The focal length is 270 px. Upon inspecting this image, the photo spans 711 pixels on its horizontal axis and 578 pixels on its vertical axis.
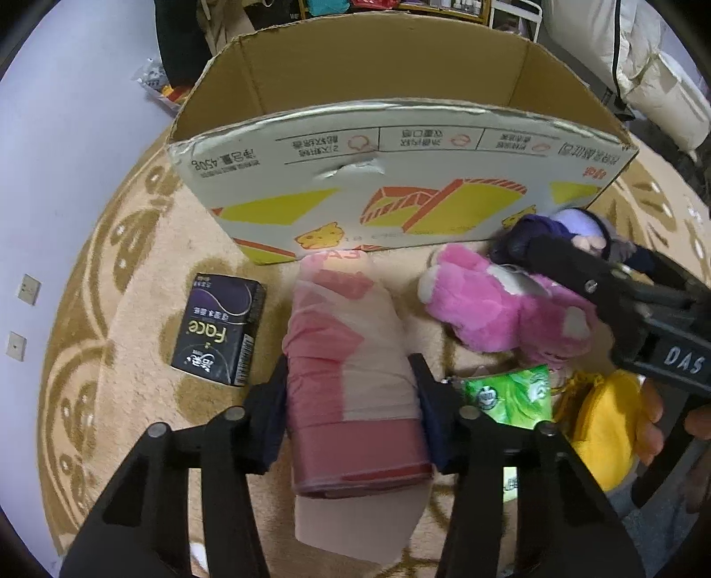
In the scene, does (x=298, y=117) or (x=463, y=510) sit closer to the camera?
(x=463, y=510)

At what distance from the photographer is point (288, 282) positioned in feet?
0.567

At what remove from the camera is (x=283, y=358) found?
10.8 centimetres

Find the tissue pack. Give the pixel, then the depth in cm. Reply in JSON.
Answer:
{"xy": [220, 331], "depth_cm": 14.2}

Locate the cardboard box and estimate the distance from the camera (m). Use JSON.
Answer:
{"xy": [400, 177], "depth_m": 0.108}

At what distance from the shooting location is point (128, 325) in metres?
0.163

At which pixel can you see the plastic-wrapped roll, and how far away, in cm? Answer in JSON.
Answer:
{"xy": [350, 355], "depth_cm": 9.9}

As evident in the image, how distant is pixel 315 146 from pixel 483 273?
10.4 centimetres

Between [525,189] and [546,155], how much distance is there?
0.029 metres

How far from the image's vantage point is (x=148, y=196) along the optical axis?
9.03 inches

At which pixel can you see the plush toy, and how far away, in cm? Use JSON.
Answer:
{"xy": [489, 306], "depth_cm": 12.0}

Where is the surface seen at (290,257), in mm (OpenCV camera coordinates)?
(-38, -20, 169)

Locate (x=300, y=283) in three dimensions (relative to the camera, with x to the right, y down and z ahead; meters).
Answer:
(-0.026, -0.003, 0.138)

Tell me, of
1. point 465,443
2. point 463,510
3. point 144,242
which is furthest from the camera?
point 144,242

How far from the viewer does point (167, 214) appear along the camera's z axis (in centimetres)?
20.0

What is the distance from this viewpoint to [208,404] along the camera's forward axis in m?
0.141

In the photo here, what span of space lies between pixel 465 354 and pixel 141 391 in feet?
0.722

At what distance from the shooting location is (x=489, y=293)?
0.123 meters

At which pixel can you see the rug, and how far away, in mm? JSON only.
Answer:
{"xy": [133, 276], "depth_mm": 180}

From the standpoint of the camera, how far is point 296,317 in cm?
11.9

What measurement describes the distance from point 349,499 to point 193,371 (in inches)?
4.41
